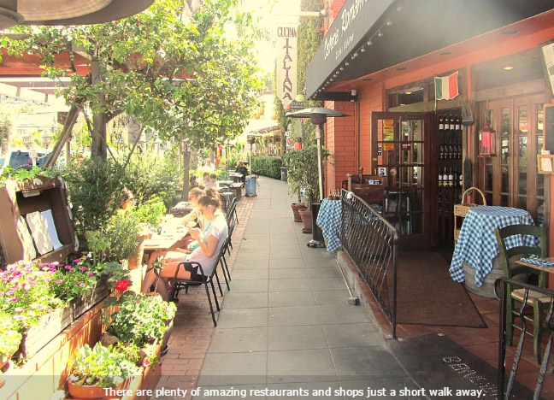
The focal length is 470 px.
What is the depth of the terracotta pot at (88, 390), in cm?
265.2
